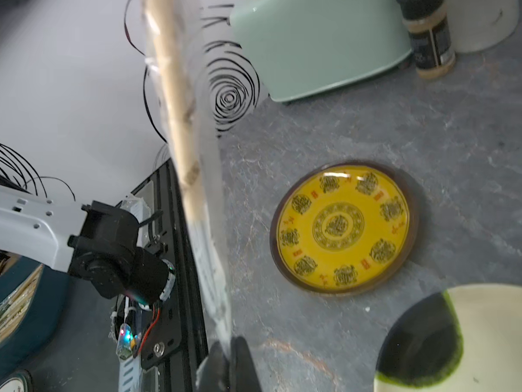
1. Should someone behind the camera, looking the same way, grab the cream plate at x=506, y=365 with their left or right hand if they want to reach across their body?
Left
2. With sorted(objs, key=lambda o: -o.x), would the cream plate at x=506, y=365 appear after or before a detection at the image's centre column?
Before
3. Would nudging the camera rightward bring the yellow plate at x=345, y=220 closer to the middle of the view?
Yes
